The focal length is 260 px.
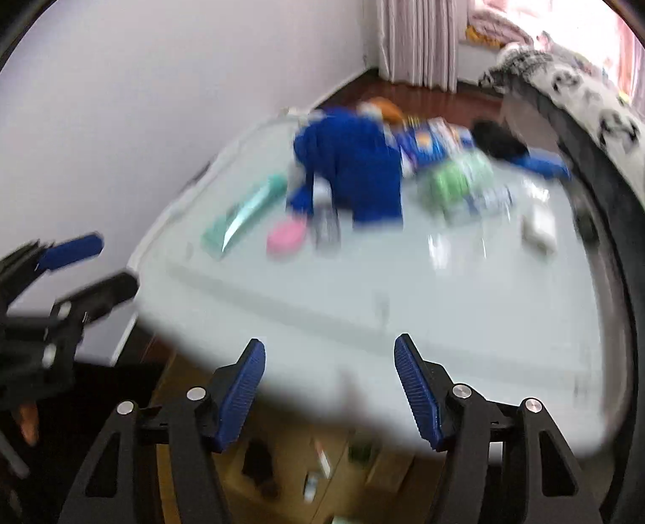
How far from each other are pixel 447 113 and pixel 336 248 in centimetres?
150.8

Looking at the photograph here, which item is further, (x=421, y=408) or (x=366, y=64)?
(x=366, y=64)

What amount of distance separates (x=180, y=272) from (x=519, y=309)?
352 millimetres

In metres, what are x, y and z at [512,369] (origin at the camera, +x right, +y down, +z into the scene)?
(0.154, 0.085, 0.156)

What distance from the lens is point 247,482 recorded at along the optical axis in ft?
1.220

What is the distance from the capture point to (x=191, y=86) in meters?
0.521

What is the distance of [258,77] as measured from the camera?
2.396ft

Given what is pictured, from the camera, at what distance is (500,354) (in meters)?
0.166

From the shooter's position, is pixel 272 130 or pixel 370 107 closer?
pixel 370 107

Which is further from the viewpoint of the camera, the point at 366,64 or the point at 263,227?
the point at 366,64

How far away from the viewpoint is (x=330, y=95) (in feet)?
4.007

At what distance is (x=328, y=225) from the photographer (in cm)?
25.6

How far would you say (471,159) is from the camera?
0.820 ft

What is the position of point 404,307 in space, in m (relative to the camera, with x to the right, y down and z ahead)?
(0.068, 0.037, 0.207)

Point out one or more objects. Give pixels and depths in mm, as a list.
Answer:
- green bottle [454,181]: 243 mm
- trash [324,465]: 385 mm

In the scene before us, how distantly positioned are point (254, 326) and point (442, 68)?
199.8cm

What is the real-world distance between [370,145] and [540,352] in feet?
0.835

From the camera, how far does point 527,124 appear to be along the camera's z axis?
641 millimetres
